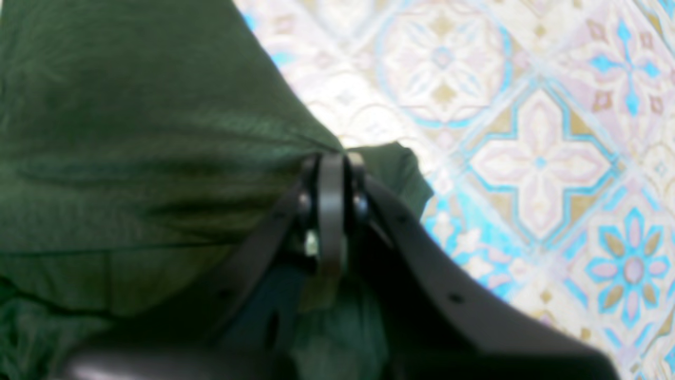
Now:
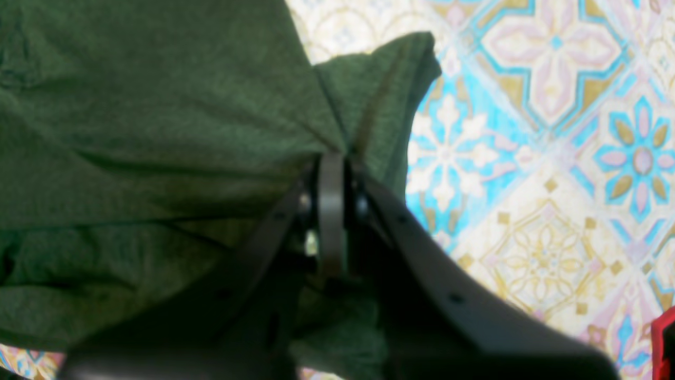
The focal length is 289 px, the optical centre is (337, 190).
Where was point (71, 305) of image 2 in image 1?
out of view
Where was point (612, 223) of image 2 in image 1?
[605, 332]
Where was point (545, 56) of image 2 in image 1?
[530, 175]
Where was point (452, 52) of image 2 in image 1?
[444, 173]
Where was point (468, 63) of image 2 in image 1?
[459, 182]
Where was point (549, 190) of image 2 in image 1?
[545, 301]
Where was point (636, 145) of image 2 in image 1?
[627, 256]
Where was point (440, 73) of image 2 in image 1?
[433, 192]
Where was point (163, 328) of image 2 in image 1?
on the gripper
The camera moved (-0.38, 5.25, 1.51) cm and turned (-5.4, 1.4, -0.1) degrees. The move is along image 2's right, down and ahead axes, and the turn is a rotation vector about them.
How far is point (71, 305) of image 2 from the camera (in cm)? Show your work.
Same point in image 1: out of view, so can't triangulate
Depth ≈ 13.8 cm
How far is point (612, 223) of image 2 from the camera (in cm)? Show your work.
Same point in image 1: (605, 332)
Lens distortion: small
Without the rotation = (605, 332) rotated by (5.4, -1.4, 0.1) degrees = (582, 297)
Shift in y = 297 − 223 = 74 px
Pixels from centre = 297 − 190 = 107 px
Depth = (focal length × move down − pixels from centre × move ahead) / shift = (289 × 5.25 − 107 × 1.51) / 74 = (1517.25 − 161.57) / 74 = 1355.68 / 74 = 18.3 cm
